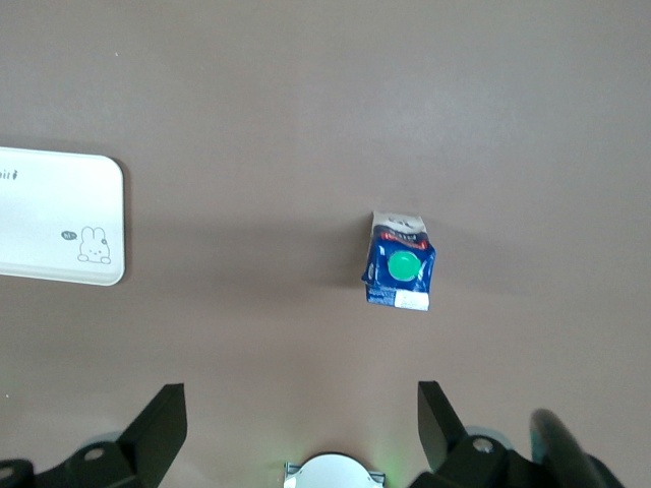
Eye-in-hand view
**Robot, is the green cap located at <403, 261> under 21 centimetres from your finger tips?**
no

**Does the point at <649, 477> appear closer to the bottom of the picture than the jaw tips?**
yes

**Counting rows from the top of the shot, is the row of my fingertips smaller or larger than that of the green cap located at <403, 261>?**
larger

